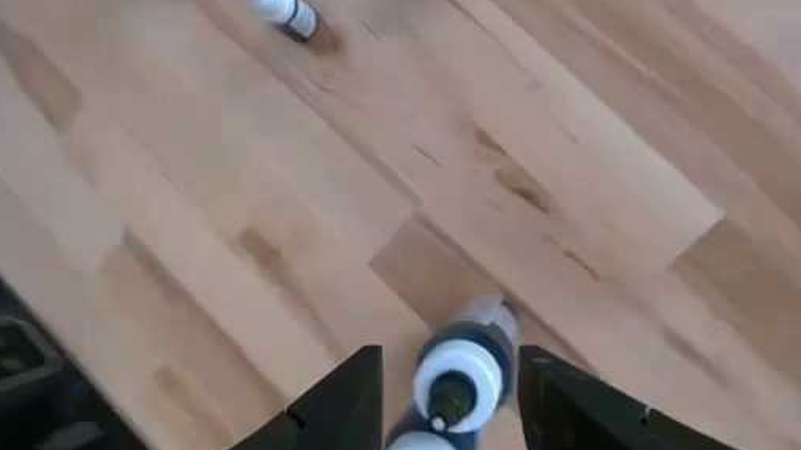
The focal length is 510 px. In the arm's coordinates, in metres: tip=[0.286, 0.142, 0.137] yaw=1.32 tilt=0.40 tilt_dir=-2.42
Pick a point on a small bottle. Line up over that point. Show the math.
Small bottle: pixel (463, 379)
Where the gripper would land: (523, 278)
Gap right in the picture ≈ -0.007 m
Gap up in the picture ≈ -0.019 m
Picture right, in the arm's axes = (cos(yaw), sin(yaw)) = (cos(1.32), sin(1.32)) = (0.248, 0.969)
Picture up, in the arm's axes = (-sin(yaw), cos(yaw)) = (-0.969, 0.248)
Move = gap right × picture right + gap up × picture up = -0.007 × (0.248, 0.969) + (-0.019) × (-0.969, 0.248) = (0.017, -0.011) m
New position = tip + move = (0.286, 0.142) + (0.017, -0.011) = (0.303, 0.131) m
Length of the move = √(0.017² + (-0.011)²) = 0.02025 m
Lined up already (within 0.02 m)? 0.02025 ≥ 0.02, so no
